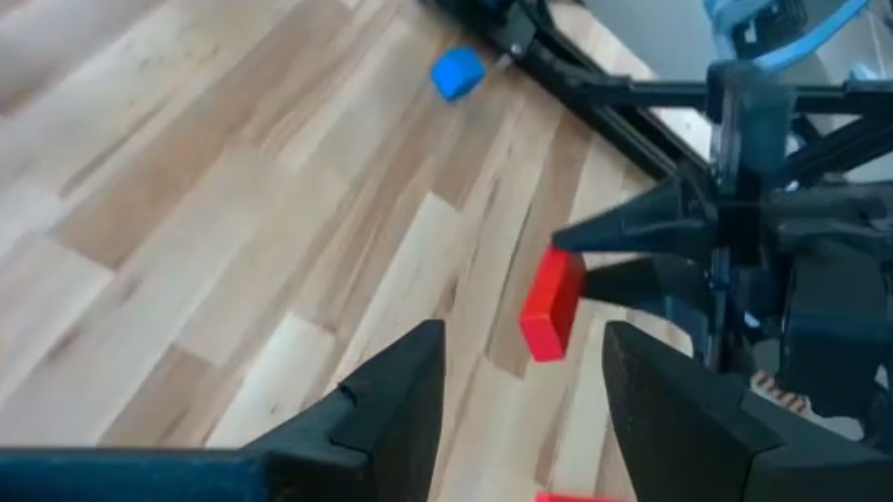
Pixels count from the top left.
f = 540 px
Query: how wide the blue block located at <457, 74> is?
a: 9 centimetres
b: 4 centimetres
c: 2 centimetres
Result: b
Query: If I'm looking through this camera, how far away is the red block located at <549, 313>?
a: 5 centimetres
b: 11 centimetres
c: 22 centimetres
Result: c
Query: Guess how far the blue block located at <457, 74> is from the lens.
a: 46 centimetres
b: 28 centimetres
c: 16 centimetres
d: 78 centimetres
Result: a
